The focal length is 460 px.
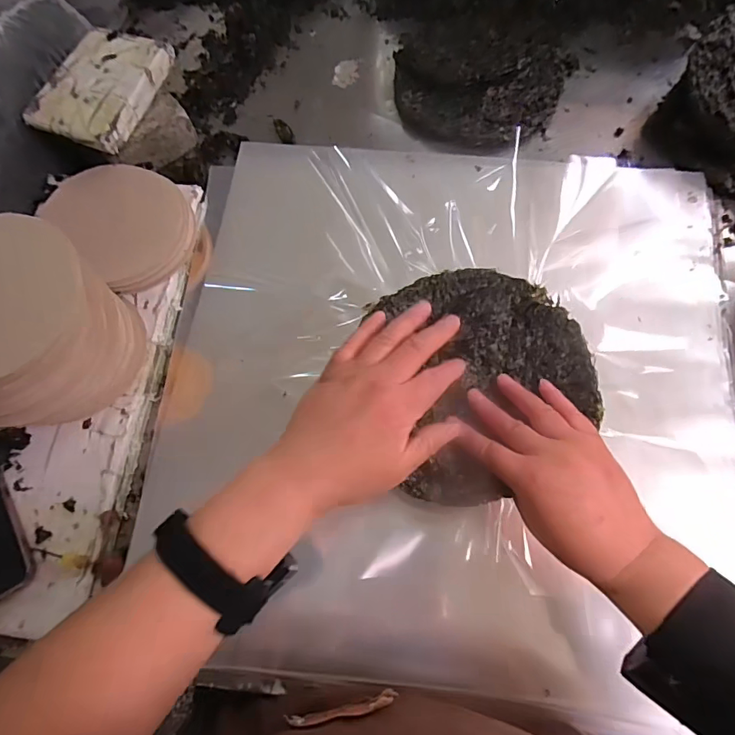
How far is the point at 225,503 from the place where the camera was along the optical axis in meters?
0.275

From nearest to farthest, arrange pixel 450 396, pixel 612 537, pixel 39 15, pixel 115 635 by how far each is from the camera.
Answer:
pixel 115 635
pixel 612 537
pixel 450 396
pixel 39 15

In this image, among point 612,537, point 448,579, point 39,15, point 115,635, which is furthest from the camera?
point 39,15

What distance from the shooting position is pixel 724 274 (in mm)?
481

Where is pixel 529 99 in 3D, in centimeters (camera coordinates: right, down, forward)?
(19.2, -31.8, 54.9)

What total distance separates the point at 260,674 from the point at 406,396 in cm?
28.0

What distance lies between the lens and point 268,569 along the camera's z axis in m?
0.275

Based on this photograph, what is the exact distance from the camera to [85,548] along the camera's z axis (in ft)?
1.314

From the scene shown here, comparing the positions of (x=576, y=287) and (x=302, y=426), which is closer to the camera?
(x=302, y=426)

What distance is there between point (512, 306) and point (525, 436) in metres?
0.120

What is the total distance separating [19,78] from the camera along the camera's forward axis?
0.488m

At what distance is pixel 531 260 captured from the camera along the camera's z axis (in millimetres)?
429

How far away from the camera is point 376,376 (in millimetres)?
304

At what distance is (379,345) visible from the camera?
1.051 feet

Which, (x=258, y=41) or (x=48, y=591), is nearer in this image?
(x=48, y=591)

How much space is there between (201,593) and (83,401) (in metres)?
0.232

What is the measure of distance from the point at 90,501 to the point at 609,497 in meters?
0.426

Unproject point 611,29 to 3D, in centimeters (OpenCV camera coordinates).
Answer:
(31.0, -42.9, 58.8)

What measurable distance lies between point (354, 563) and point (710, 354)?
411mm

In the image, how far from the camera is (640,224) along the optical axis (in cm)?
49.8

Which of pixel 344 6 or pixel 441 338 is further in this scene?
pixel 344 6

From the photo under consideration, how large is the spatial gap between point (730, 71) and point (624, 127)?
102mm

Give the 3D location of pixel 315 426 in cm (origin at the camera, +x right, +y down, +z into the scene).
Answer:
(-3.3, 3.8, 29.8)
